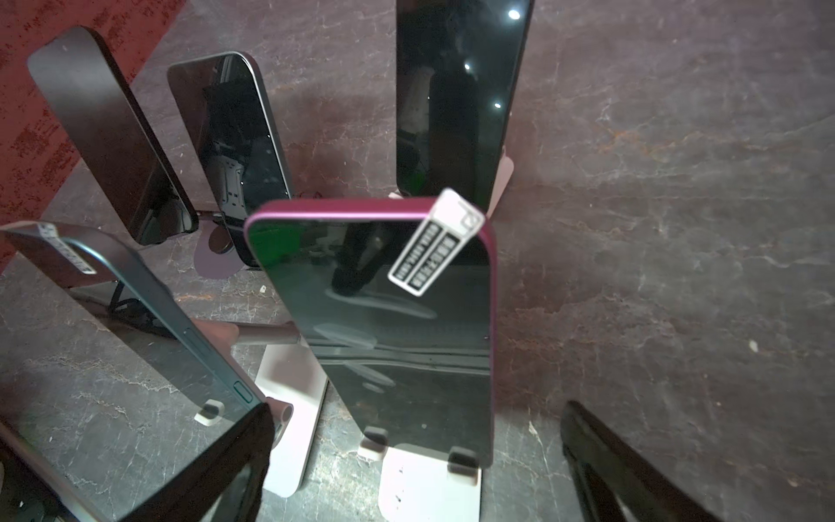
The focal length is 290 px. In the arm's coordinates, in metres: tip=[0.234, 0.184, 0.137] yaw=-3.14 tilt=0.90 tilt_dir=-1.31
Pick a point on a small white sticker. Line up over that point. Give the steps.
Small white sticker: at (453, 222)
Going straight down, the gripper lands at: (436, 415)
Gap right in the picture ≈ 0.023 m
Gap up in the picture ≈ 0.040 m
Picture right, in the arm's axes = (cos(yaw), sin(yaw)) = (cos(-3.14), sin(-3.14)) = (-1.000, -0.002)
Picture up, in the arm's axes = (-sin(yaw), cos(yaw)) = (0.002, -1.000)
Move = gap right × picture right + gap up × picture up = 0.023 × (-1.000, -0.002) + 0.040 × (0.002, -1.000) = (-0.023, -0.040) m
Goal = tip + move = (0.234, 0.184) + (-0.023, -0.040) = (0.211, 0.144) m
Distance to move = √((-0.023)² + (-0.040)²) = 0.046 m
Lined up already (within 0.02 m)? 0.046 ≥ 0.02, so no
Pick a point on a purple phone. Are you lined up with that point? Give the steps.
Purple phone: at (401, 349)
Going straight down, the gripper lands at: (436, 415)
Gap right in the picture ≈ -0.003 m
Gap up in the picture ≈ 0.021 m
Picture right, in the arm's axes = (cos(yaw), sin(yaw)) = (cos(-3.14), sin(-3.14)) = (-1.000, -0.002)
Picture up, in the arm's axes = (-sin(yaw), cos(yaw)) = (0.002, -1.000)
Move = gap right × picture right + gap up × picture up = -0.003 × (-1.000, -0.002) + 0.021 × (0.002, -1.000) = (0.003, -0.021) m
Goal = tip + move = (0.234, 0.184) + (0.003, -0.021) = (0.237, 0.163) m
Distance to move = √(0.003² + (-0.021)²) = 0.021 m
Lined up (within 0.02 m)? 0.021 ≥ 0.02, so no
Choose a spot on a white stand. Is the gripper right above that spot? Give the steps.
White stand: at (291, 379)
Going straight down, the gripper lands at: (436, 415)
Gap right in the picture ≈ -0.144 m
Gap up in the picture ≈ 0.014 m
Picture right, in the arm's axes = (cos(yaw), sin(yaw)) = (cos(-3.14), sin(-3.14)) = (-1.000, -0.002)
Picture up, in the arm's axes = (-sin(yaw), cos(yaw)) = (0.002, -1.000)
Move = gap right × picture right + gap up × picture up = -0.144 × (-1.000, -0.002) + 0.014 × (0.002, -1.000) = (0.144, -0.014) m
Goal = tip + move = (0.234, 0.184) + (0.144, -0.014) = (0.378, 0.170) m
Distance to move = √(0.144² + (-0.014)²) = 0.145 m
Lined up (within 0.02 m)? 0.145 ≥ 0.02, so no
